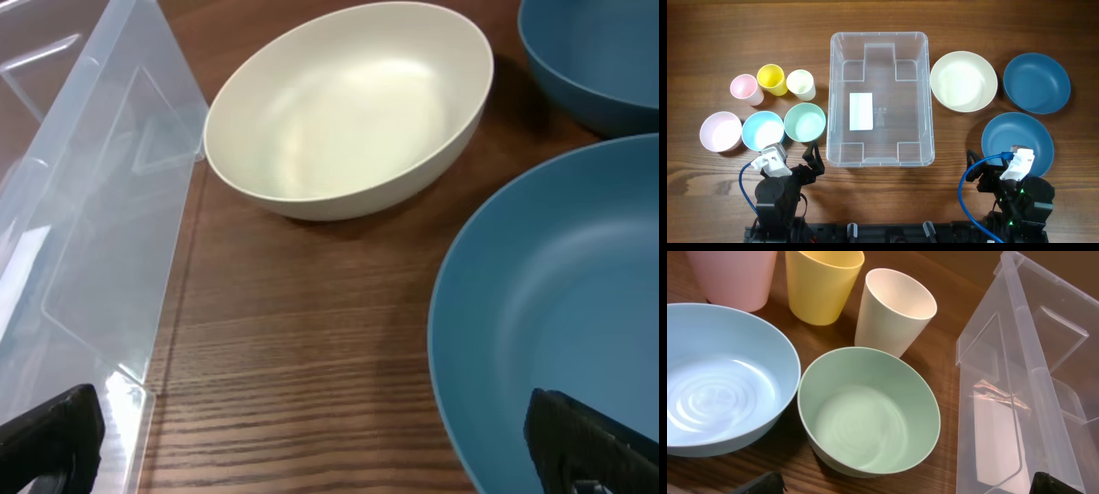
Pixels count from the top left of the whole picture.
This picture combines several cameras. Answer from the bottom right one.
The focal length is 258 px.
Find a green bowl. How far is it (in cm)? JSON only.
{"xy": [868, 412], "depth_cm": 25.0}
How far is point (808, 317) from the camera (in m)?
0.28
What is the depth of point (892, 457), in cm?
23.2
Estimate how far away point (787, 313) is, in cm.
28.4
